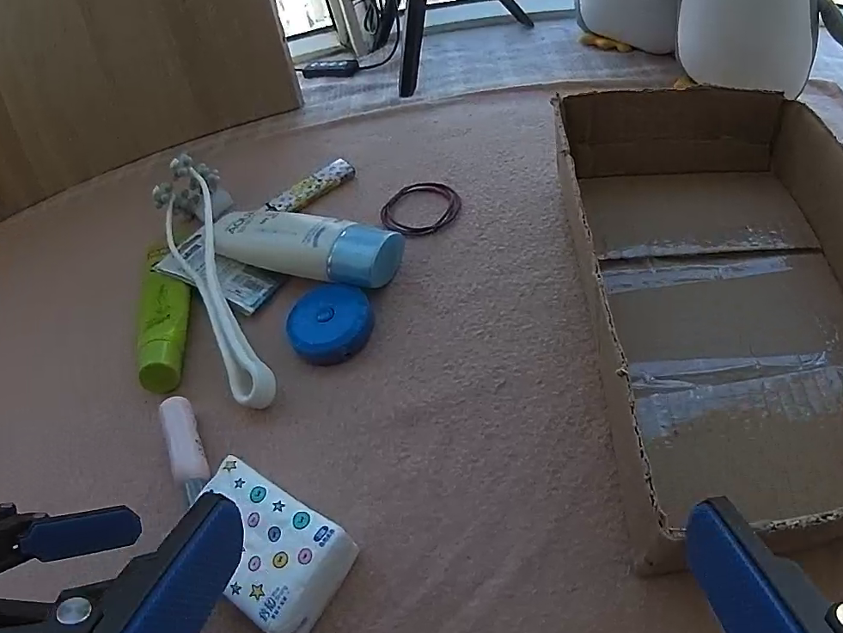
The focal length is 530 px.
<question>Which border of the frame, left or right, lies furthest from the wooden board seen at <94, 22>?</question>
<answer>right</answer>
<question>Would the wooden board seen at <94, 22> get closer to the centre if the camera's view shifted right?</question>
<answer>no</answer>
